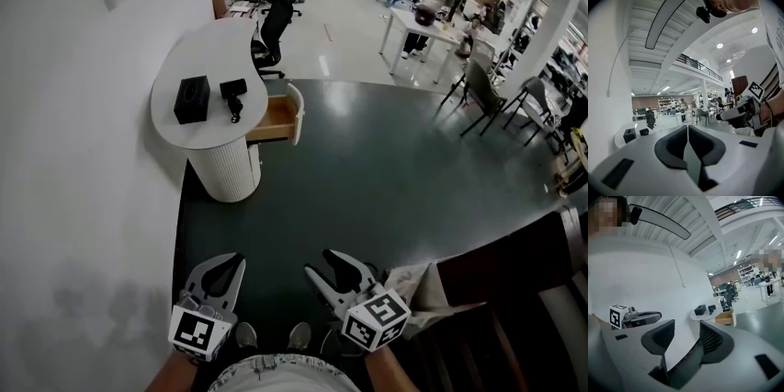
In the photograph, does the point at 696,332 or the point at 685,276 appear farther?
the point at 685,276

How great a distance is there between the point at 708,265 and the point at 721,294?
2.618 m

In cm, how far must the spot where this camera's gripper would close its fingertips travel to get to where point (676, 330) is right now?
89.0

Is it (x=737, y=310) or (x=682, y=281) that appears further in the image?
(x=737, y=310)

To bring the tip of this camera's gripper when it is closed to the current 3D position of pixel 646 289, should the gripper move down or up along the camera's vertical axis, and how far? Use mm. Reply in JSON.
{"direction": "up", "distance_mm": 114}

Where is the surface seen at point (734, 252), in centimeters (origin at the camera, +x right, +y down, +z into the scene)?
(313.4, -265.4, 252.4)

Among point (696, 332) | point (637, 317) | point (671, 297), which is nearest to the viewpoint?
point (637, 317)

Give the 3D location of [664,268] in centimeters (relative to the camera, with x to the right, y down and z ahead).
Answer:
(-40.8, -48.4, 99.4)

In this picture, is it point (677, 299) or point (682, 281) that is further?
point (682, 281)

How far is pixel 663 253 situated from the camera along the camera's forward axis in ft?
3.527

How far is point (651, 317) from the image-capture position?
0.580 ft

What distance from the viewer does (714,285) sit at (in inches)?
239.07

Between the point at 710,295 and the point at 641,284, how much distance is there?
231.9 centimetres

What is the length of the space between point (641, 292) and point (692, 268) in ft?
5.289

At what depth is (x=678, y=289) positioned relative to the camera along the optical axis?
1.094 m

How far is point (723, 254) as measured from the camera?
2.417 m

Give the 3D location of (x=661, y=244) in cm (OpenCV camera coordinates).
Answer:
(-62.2, -122.0, 108.1)

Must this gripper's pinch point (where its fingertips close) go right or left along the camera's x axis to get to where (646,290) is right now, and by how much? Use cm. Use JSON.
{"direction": "left", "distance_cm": 52.1}

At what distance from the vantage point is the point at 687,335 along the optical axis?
917mm

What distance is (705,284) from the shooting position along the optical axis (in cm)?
215.5

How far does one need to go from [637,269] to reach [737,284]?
6854 millimetres

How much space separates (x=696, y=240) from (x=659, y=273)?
63.69 inches

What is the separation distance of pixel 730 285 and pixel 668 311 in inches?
136.47

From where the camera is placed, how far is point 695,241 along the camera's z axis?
4.672 feet

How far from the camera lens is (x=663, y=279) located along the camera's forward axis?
36.21 inches

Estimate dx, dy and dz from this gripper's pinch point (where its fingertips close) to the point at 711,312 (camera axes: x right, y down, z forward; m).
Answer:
(0.340, 0.190, 0.599)

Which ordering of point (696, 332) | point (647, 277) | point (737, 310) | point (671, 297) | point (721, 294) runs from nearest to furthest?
1. point (647, 277)
2. point (671, 297)
3. point (696, 332)
4. point (737, 310)
5. point (721, 294)
